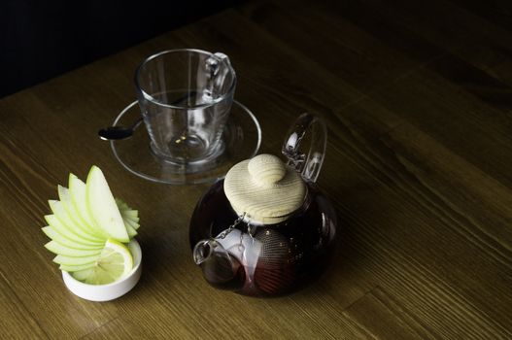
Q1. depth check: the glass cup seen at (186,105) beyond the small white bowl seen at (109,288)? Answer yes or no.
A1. yes

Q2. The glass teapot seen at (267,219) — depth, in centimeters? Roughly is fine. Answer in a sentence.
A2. From the viewpoint of this photo, the glass teapot seen at (267,219) is 101 cm away.

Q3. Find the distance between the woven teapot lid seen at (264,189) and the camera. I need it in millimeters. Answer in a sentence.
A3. The woven teapot lid seen at (264,189) sits 1008 mm from the camera.

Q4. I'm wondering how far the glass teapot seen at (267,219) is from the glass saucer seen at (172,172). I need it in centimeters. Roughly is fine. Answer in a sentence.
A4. Measured in 3D, the distance from the glass saucer seen at (172,172) to the glass teapot seen at (267,219) is 20 cm.

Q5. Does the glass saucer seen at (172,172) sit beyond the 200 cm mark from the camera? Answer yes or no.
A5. no

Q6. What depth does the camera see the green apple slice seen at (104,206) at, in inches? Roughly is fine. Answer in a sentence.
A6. Along the camera's viewing axis, the green apple slice seen at (104,206) is 42 in out.

